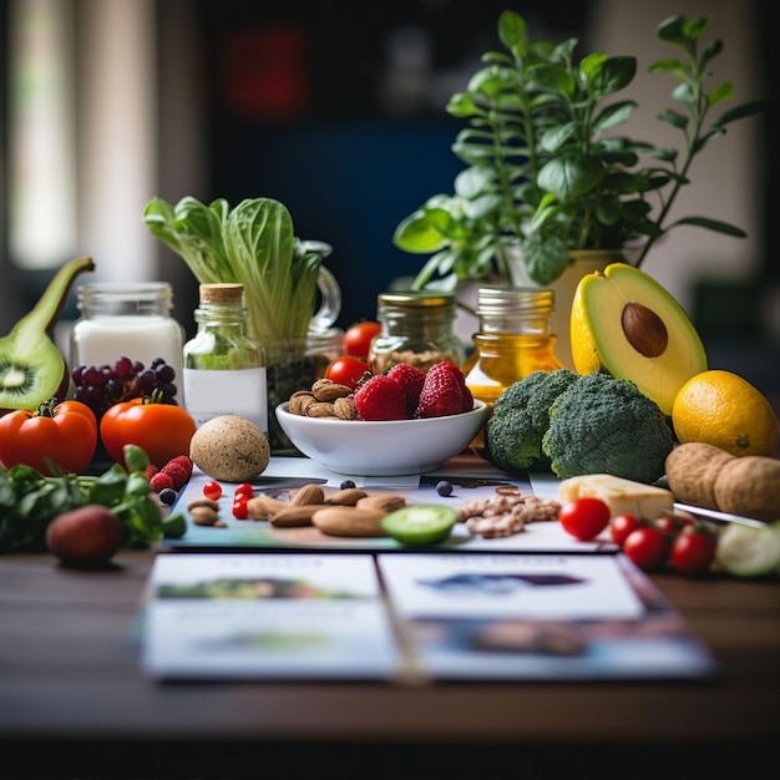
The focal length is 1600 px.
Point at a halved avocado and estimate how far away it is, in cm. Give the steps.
Position in the image: (634, 333)
Edge pixels: (580, 282), (687, 380)
Apparent size = √((687 - 580)² + (380 - 282)²) = 145 px
Physical size ≈ 10.2 cm
Depth = focal length × physical size / apparent size = 1600 × 10.2 / 145 = 112.6 cm
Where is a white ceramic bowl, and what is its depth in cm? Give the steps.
Position in the image: (381, 440)
Edge pixels: (292, 440), (479, 430)
Apparent size = √((479 - 292)² + (440 - 430)²) = 187 px
Physical size ≈ 12.3 cm
Depth = focal length × physical size / apparent size = 1600 × 12.3 / 187 = 105.2 cm
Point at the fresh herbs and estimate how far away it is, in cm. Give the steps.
Position in the image: (563, 156)
Edge pixels: (401, 248), (720, 51)
Apparent size = √((720 - 401)² + (248 - 51)²) = 375 px
Physical size ≈ 29.7 cm
Depth = focal length × physical size / apparent size = 1600 × 29.7 / 375 = 126.7 cm
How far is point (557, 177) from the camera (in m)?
1.189
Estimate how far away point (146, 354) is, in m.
1.192
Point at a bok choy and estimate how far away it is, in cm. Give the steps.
Position in the image: (246, 258)
Edge pixels: (153, 198), (313, 303)
Apparent size = √((313 - 153)² + (303 - 198)²) = 191 px
Physical size ≈ 13.9 cm
Depth = focal length × physical size / apparent size = 1600 × 13.9 / 191 = 116.4 cm
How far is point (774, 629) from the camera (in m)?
0.821
